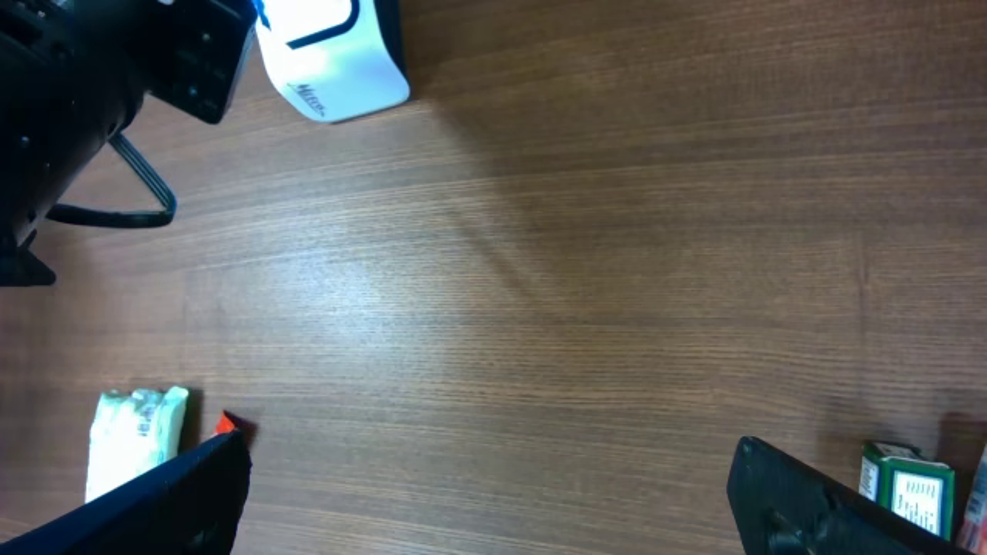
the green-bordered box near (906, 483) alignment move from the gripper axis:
right 19.0 cm, down 10.9 cm
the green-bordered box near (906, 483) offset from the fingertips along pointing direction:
9.6 cm
